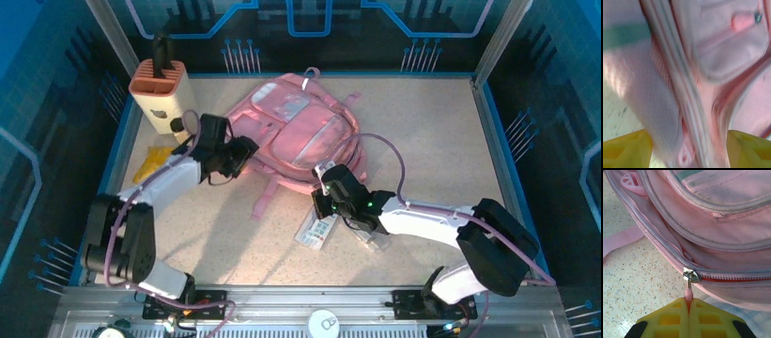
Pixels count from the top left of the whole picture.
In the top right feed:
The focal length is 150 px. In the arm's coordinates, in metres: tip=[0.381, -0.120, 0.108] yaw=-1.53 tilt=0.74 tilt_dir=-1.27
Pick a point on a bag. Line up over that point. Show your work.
Bag: at (718, 47)
Going straight down, the gripper lands at: (675, 127)
Error right in the picture ≈ 0.059 m
Error up in the picture ≈ 0.050 m
Picture right, in the arm's axes = (cos(yaw), sin(yaw)) = (cos(-1.53), sin(-1.53)) = (0.041, -0.999)
Picture up, in the arm's axes = (-sin(yaw), cos(yaw)) = (0.999, 0.041)
Move = error right · picture right + error up · picture up = 0.059 · (0.041, -0.999) + 0.050 · (0.999, 0.041) = (0.052, -0.057) m
Goal = tip + move = (0.381, -0.120) + (0.052, -0.057) = (0.433, -0.177) m
Length of the move = √(0.052² + (-0.057)²) = 0.077 m
Lined up to begin with (within 0.02 m)? 0.077 ≥ 0.02, so no
